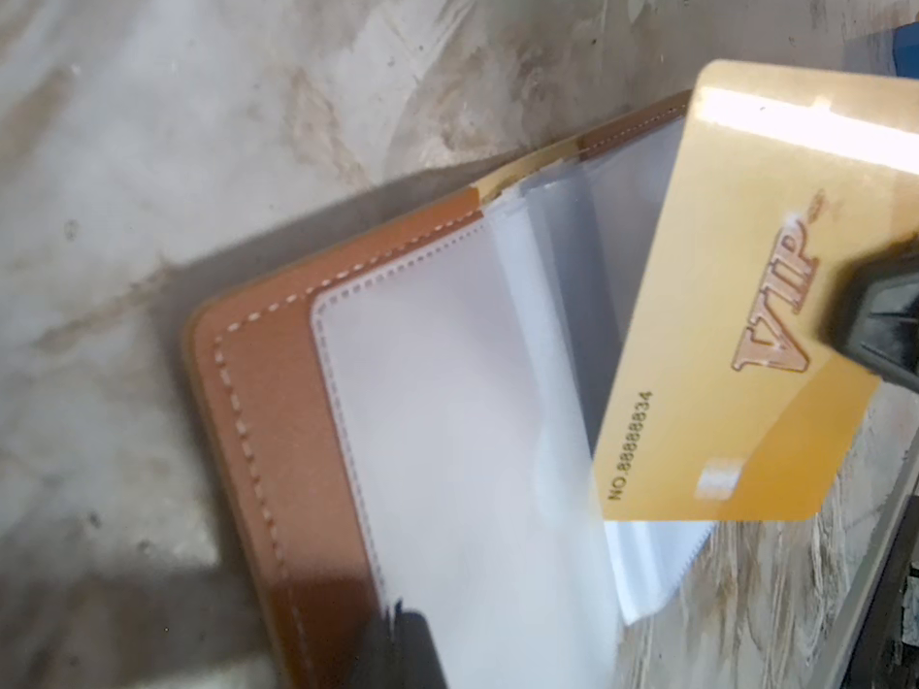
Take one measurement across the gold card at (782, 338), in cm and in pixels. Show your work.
Actual size ≈ 8.7 cm
Opposite edges: (733, 521), (855, 74)
Size in the image = sqrt((855 - 733)^2 + (521 - 74)^2) = 463 px
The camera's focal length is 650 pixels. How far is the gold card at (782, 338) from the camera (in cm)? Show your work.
Depth = focal length * actual size / size in the image = 650 * 8.7 / 463 = 12.2 cm
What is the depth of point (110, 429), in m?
0.077
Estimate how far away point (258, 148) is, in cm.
9.2
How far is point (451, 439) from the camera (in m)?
0.108
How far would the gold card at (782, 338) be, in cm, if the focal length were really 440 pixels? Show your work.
Depth = focal length * actual size / size in the image = 440 * 8.7 / 463 = 8.3 cm
